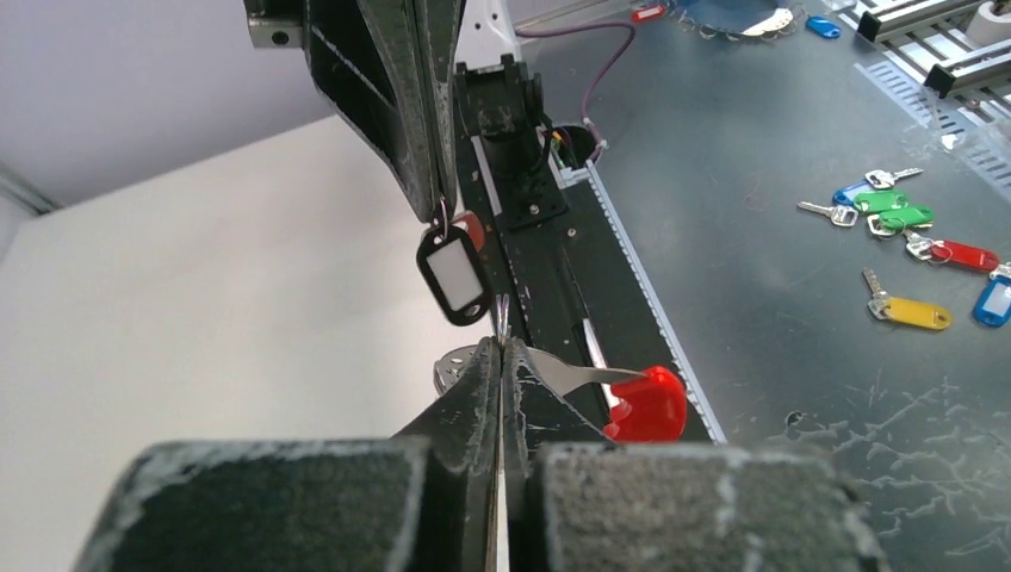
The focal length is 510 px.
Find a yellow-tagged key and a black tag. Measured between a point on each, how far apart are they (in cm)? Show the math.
Yellow-tagged key: pixel (911, 312), depth ≈ 43.3 cm
Black tag: pixel (451, 267), depth ≈ 17.6 cm
Gap in the image plane ≈ 36.4 cm
Depth gap = 43.3 - 17.6 = 25.7 cm
Distance = √(gap in the image plane² + depth gap²) = √(36.4² + 25.7²) = 44.6 cm
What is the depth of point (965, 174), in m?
0.496
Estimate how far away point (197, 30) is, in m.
0.714
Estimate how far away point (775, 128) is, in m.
0.582
